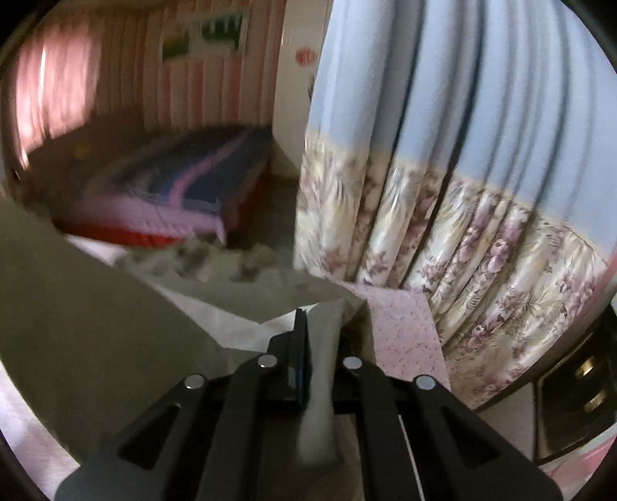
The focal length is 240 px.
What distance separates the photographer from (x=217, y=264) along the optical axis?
1.224ft

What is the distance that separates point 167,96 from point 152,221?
2.440 metres

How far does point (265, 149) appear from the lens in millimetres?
1829

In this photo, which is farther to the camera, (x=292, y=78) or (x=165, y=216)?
(x=292, y=78)

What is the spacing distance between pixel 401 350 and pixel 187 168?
150.7 cm

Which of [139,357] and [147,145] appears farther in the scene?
[147,145]

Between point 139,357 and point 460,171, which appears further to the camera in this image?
point 460,171

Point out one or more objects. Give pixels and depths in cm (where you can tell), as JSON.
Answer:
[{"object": "pale beige garment", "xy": [96, 308]}, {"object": "pleated curtain", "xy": [444, 174], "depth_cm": 28.0}, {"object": "pink speckled tabletop", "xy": [401, 332], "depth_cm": 33.9}]

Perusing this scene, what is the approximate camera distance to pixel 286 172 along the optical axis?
7.953 ft

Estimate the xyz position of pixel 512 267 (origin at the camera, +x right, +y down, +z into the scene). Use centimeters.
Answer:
(37.3, 2.6, 31.7)

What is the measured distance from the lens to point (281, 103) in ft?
6.475

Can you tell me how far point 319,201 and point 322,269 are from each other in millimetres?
113

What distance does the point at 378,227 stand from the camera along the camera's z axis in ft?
1.132

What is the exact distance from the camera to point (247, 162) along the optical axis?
1.465 m

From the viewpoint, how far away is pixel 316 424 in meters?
0.064

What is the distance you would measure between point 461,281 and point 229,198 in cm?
112.2

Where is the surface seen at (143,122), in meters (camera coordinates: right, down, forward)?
(-2.472, -1.937, 2.467)

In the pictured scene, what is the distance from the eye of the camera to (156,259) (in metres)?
0.360
